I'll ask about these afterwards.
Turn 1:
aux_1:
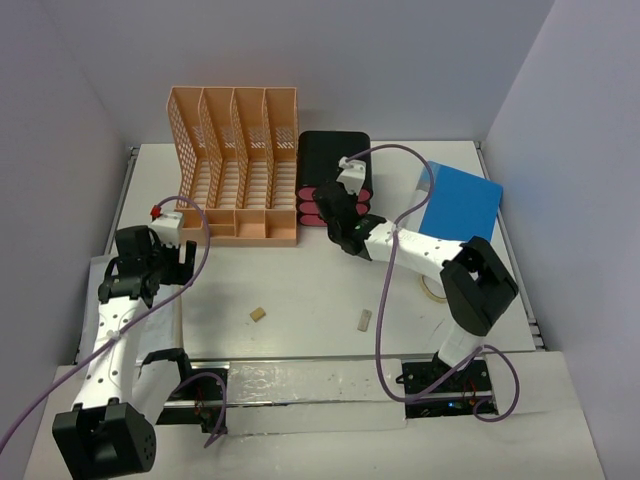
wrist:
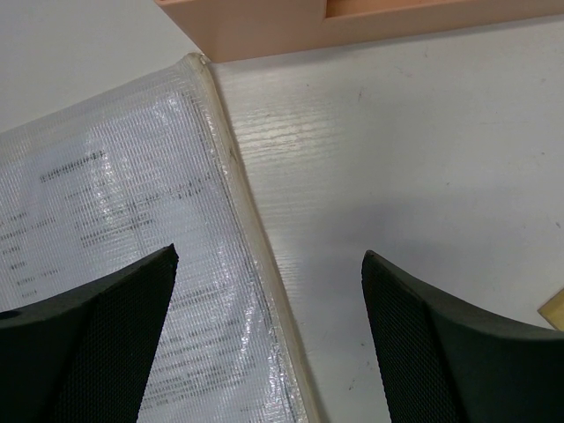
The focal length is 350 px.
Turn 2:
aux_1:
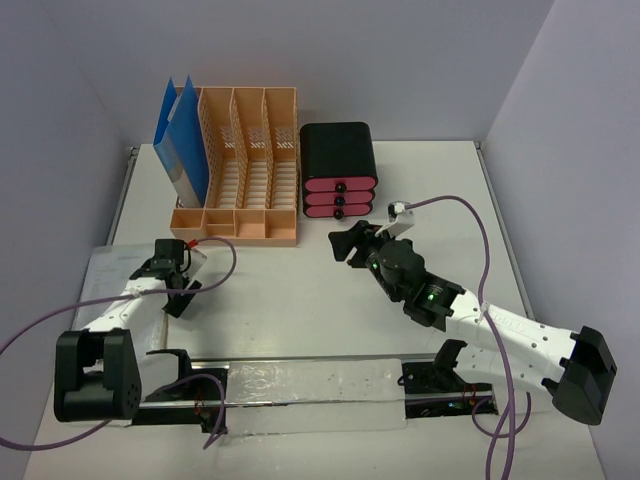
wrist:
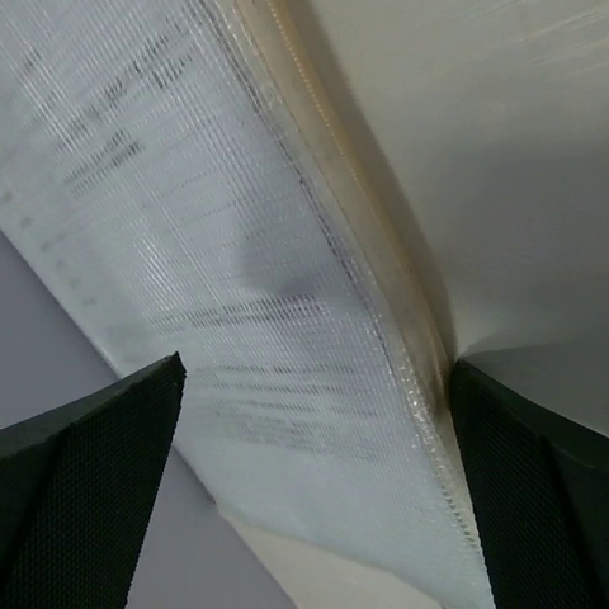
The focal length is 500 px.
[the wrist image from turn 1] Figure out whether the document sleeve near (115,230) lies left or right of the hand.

Should be left.

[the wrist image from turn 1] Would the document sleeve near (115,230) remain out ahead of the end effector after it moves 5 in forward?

No

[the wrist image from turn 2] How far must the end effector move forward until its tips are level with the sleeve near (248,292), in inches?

About 1.1 in along the axis.

